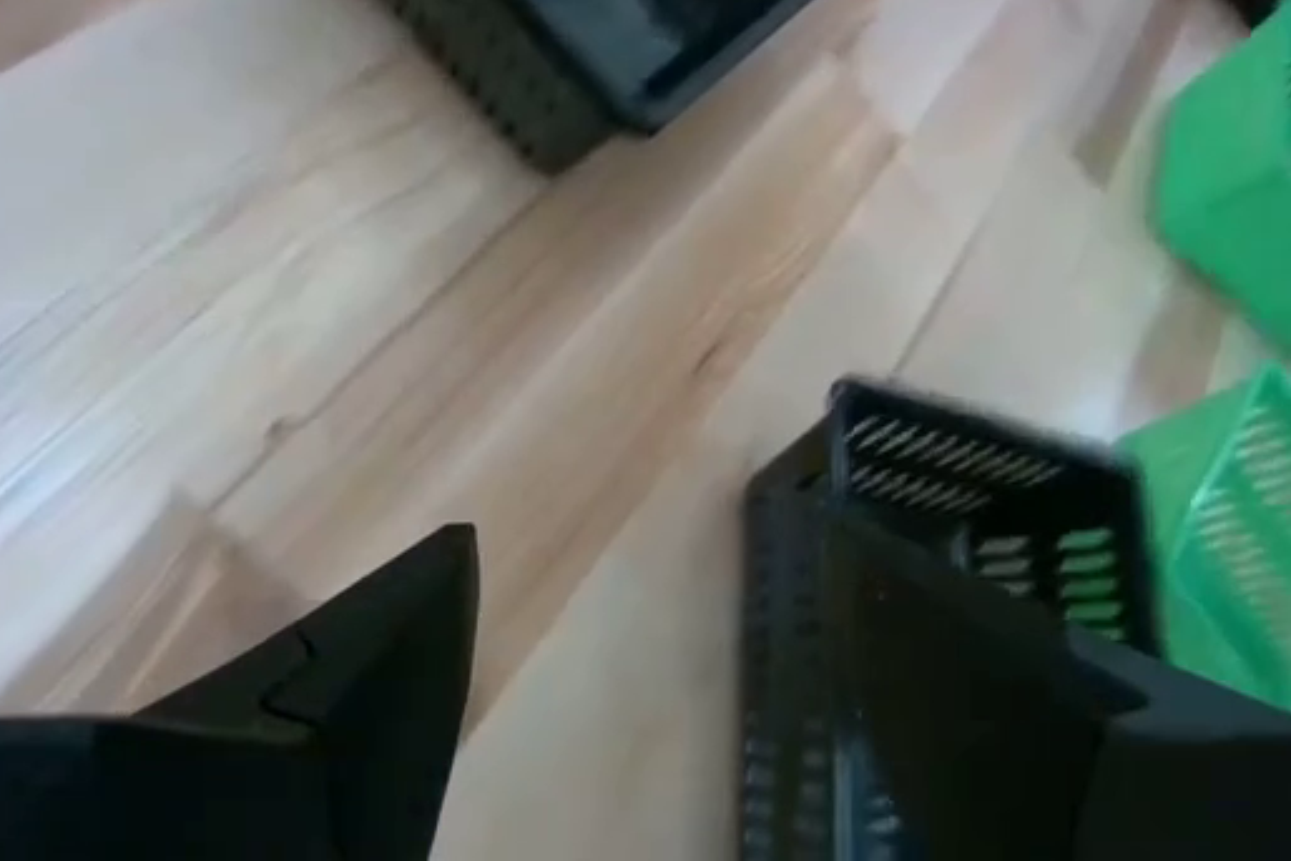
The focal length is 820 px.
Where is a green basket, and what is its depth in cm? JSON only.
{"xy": [1262, 184], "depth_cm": 33.4}
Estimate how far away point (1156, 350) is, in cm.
34.9
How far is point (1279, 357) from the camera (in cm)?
39.7
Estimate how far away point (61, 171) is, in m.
0.178
